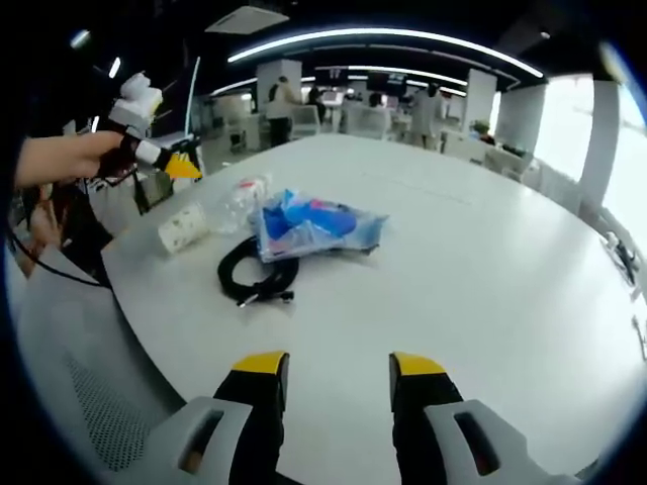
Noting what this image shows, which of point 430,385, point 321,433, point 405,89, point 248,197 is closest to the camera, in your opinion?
point 430,385

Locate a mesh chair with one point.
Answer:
(96, 404)

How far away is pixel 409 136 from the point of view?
2.511m

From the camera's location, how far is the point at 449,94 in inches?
146.08

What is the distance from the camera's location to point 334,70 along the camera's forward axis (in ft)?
8.152

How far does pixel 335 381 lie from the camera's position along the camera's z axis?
0.528 ft

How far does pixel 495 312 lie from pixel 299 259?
0.889 feet

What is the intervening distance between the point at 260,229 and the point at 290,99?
3.202 metres

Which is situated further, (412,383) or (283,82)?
(283,82)

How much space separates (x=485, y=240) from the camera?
1.076ft

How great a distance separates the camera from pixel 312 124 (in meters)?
2.546

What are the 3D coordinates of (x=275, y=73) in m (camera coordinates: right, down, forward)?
(-1.224, -3.731, 3.148)

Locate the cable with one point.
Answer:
(257,275)

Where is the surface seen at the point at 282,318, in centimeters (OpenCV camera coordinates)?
(-5.3, 6.9, 20.9)

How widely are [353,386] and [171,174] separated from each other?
12.05 inches

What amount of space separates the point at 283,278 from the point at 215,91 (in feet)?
17.627

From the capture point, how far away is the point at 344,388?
15.6 cm

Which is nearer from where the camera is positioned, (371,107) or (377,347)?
(377,347)

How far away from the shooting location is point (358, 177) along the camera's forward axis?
516mm
